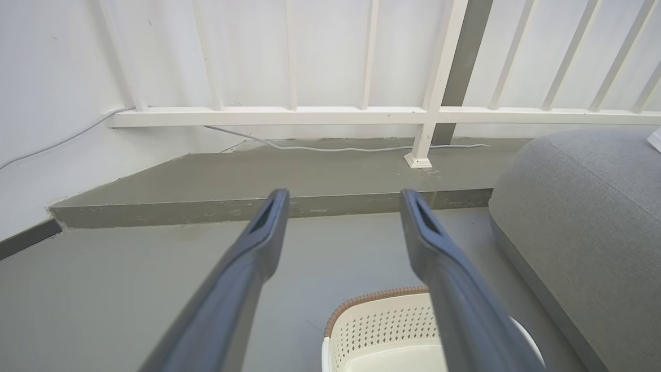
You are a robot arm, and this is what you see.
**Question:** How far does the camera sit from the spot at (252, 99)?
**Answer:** I'd estimate 37.1 in.

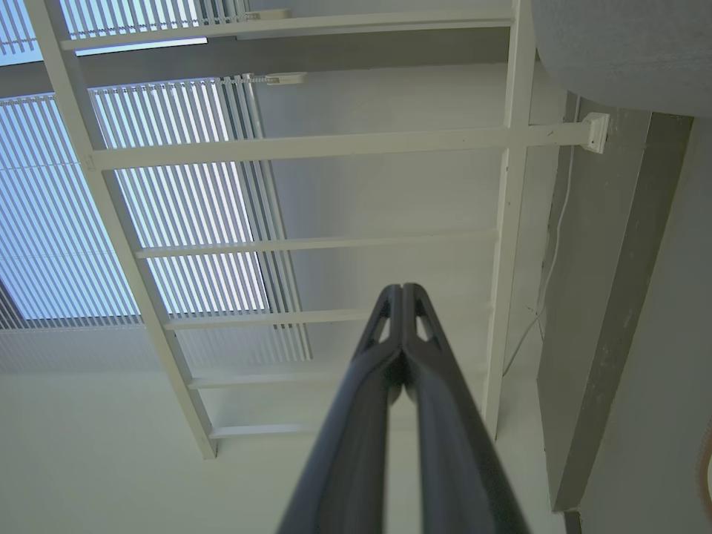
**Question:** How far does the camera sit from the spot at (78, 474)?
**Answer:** I'd estimate 43.0 in.

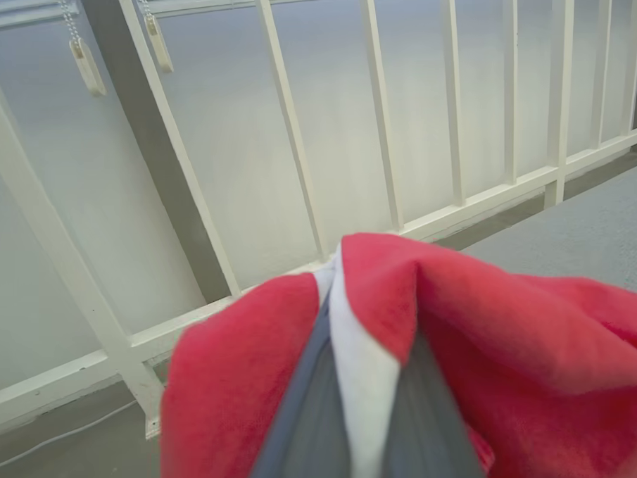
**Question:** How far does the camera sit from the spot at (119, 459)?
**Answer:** I'd estimate 22.2 in.

